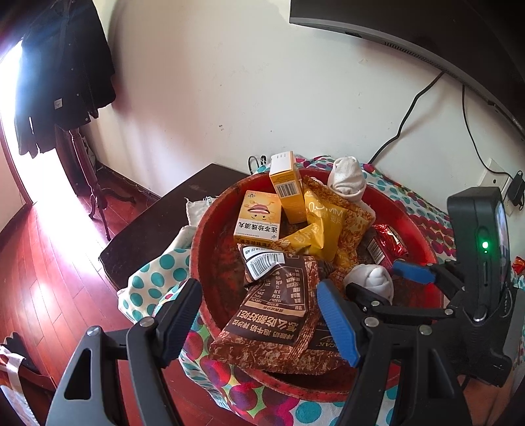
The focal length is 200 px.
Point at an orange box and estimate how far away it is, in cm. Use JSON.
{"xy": [285, 176], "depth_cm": 23.1}
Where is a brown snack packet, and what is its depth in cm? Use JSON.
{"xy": [278, 332], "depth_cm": 12.8}
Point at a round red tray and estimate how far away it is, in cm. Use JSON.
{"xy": [217, 266], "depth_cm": 23.1}
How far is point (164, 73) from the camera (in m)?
0.527
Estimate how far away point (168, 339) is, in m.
0.064
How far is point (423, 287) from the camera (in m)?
0.209
